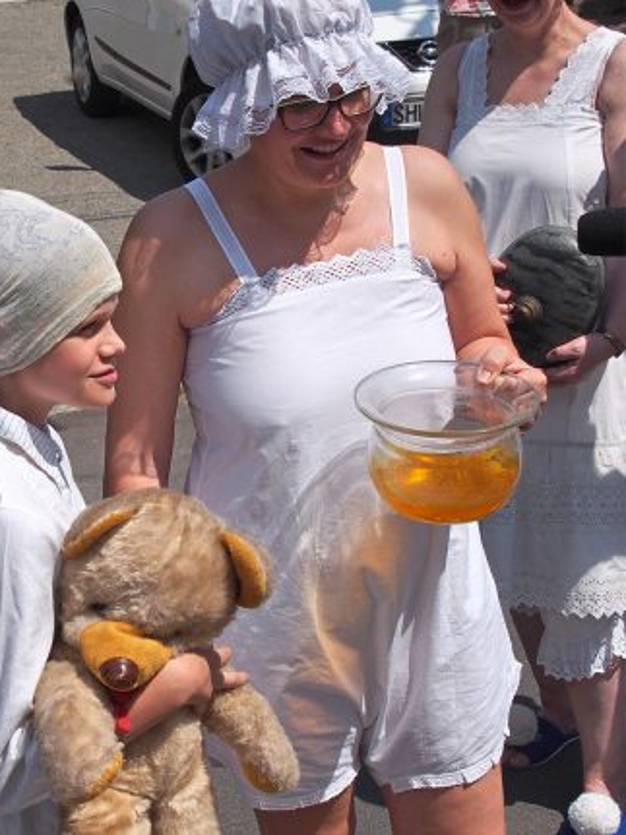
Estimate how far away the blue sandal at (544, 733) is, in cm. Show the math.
Edges: (525, 696), (525, 769)
Real size ~ 18.7 cm
Size in pixels = 769 - 696 = 73 px
Focal length ~ 1790 px
Depth = focal length * real size / size in pixels = 1790 * 18.7 / 73 = 458.5 cm
